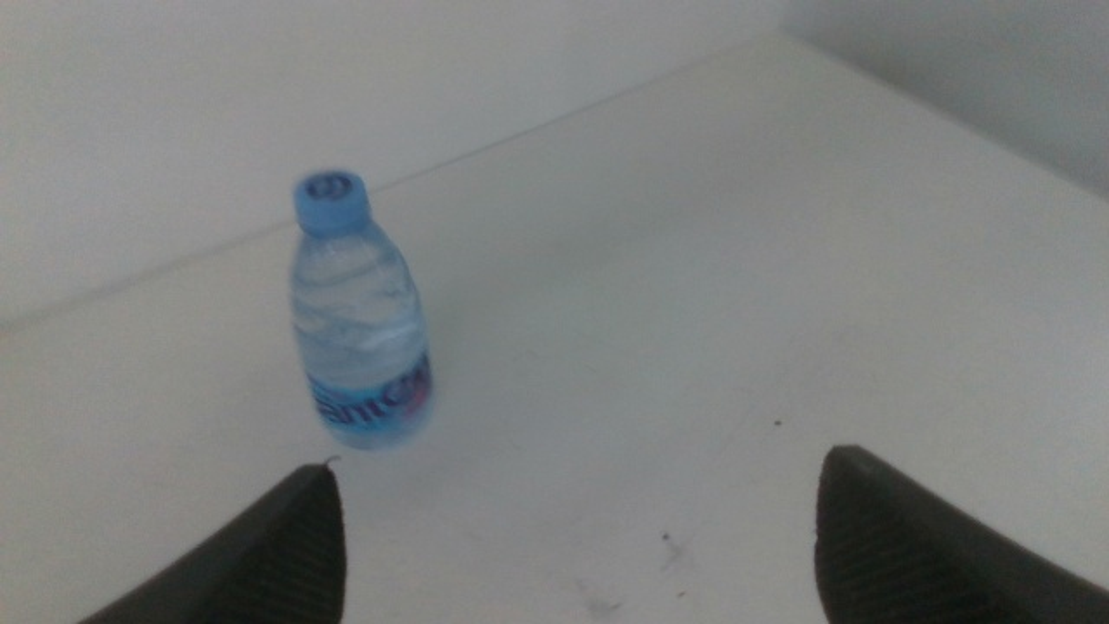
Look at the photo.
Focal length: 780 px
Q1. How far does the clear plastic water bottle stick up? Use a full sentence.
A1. In this pose, the height of the clear plastic water bottle is 16.5 cm.

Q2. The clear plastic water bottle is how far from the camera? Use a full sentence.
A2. The clear plastic water bottle appears at a camera distance of 38.2 cm.

